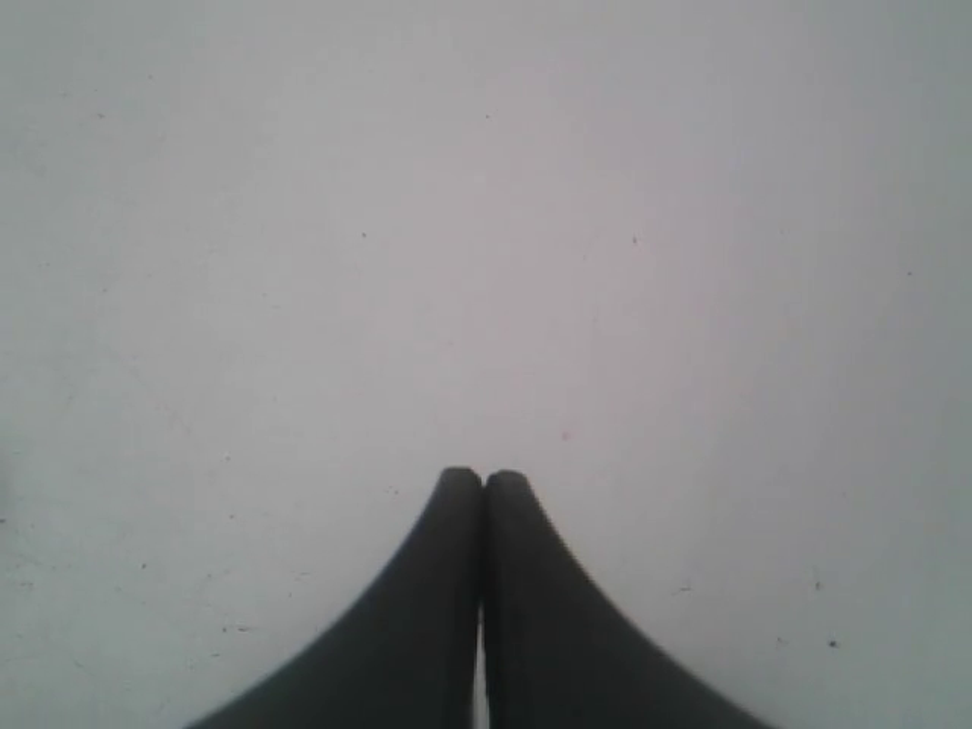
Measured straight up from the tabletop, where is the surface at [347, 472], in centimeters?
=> 0.0 cm
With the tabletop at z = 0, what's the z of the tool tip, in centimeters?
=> 14.1 cm
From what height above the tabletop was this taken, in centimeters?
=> 26.5 cm
